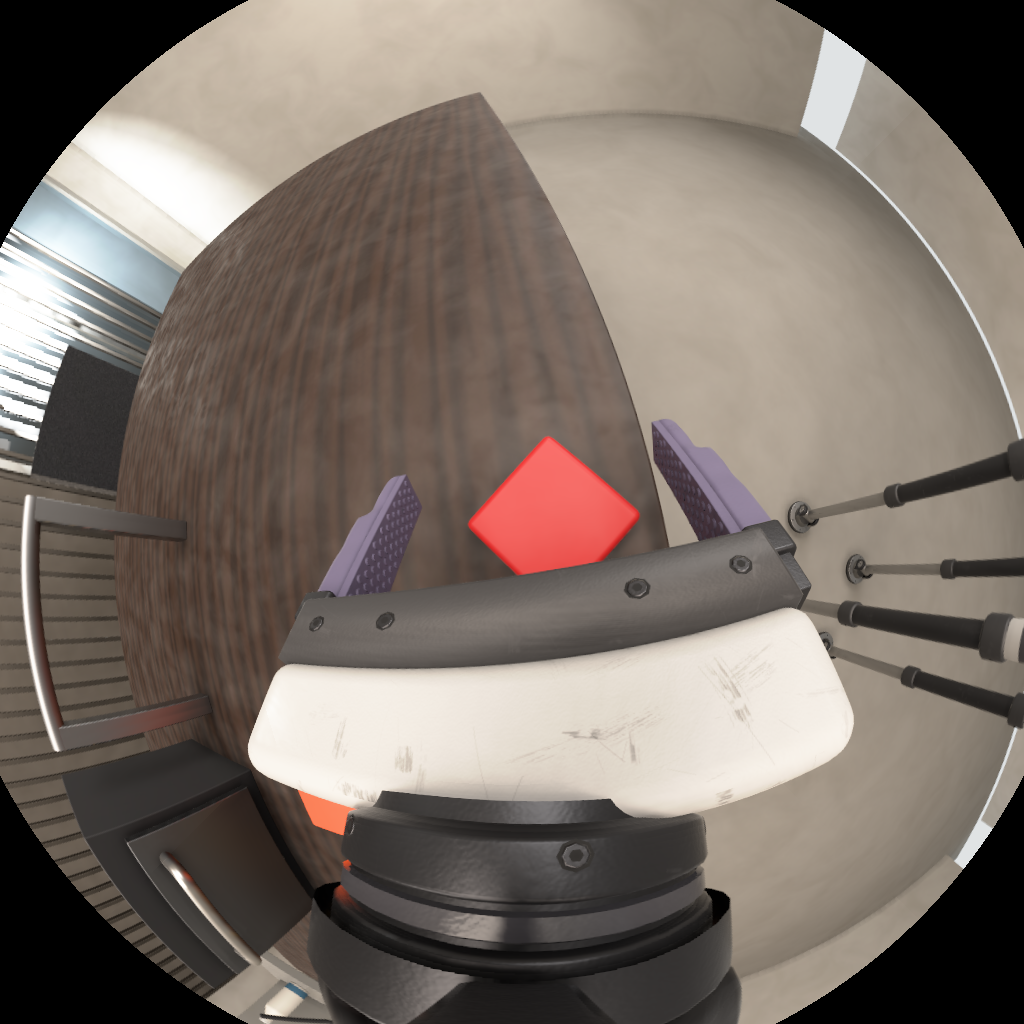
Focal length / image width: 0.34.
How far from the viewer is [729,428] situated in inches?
35.13

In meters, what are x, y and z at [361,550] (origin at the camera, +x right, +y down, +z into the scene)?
(-0.053, 0.014, 0.115)

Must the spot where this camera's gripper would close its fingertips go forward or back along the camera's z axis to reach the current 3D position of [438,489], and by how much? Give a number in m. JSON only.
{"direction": "forward", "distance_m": 0.057}

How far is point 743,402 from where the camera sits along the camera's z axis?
88.9 centimetres

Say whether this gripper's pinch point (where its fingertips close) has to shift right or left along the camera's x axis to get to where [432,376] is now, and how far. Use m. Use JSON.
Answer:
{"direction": "left", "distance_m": 0.062}

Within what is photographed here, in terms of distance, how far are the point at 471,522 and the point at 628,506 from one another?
86mm

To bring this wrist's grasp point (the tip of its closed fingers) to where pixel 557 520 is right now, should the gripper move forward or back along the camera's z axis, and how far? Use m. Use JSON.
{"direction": "forward", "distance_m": 0.032}

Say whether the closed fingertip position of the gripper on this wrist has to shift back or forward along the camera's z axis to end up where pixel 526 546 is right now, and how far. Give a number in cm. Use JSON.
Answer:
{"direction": "forward", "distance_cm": 3.4}

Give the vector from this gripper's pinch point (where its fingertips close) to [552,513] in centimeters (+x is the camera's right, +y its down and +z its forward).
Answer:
(1.4, 2.1, 3.3)

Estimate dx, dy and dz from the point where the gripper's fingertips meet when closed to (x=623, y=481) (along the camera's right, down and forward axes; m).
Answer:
(0.055, 0.003, 0.035)

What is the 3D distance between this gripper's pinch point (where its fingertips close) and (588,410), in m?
0.070

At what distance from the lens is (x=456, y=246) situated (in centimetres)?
23.7

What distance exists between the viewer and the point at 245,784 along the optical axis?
20.4 centimetres

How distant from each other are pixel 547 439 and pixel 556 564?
0.226 feet

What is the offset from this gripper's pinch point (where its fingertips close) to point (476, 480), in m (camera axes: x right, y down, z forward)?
(-0.028, 0.002, 0.053)

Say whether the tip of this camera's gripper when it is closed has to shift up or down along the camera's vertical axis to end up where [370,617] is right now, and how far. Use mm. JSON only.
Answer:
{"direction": "down", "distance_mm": 43}

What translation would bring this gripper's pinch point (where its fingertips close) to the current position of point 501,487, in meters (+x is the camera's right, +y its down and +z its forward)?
(-0.013, 0.007, 0.041)

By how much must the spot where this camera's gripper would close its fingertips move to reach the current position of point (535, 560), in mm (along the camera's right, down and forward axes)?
(5, 46, 32)

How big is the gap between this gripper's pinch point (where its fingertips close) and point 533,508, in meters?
0.040

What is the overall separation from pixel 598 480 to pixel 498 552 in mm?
67
